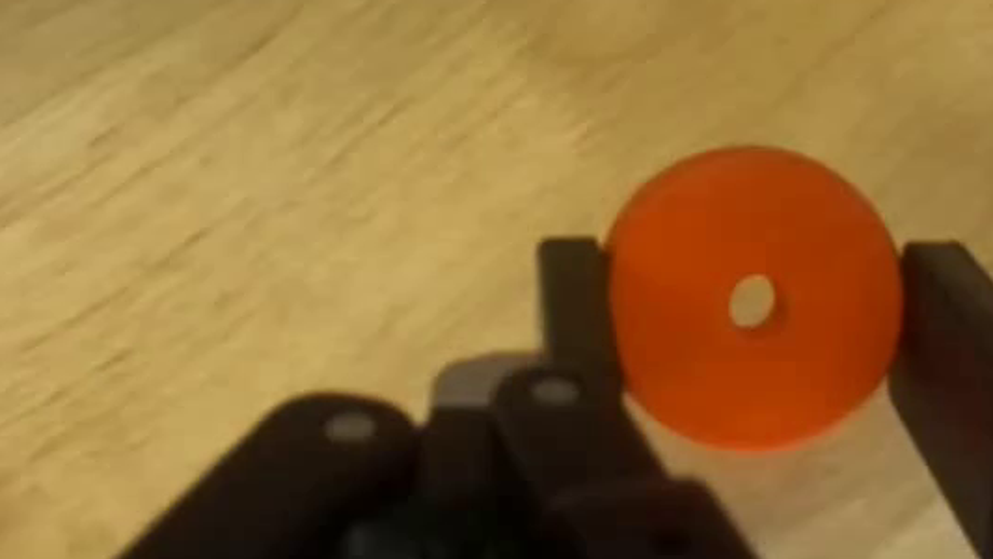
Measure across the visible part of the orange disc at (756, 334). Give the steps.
True size ≈ 3.6 cm
Opposite edges: (750, 147), (760, 449)
Apparent size = √((760 - 750)² + (449 - 147)²) = 302 px
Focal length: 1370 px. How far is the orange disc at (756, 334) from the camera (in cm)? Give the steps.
Distance = focal length · true size / apparent size = 1370 · 3.6 / 302 = 16.3 cm
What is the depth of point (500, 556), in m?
0.119
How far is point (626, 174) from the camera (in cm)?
24.7
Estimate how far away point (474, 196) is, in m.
0.242
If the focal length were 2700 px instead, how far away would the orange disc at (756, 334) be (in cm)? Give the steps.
Distance = focal length · true size / apparent size = 2700 · 3.6 / 302 = 32.2 cm
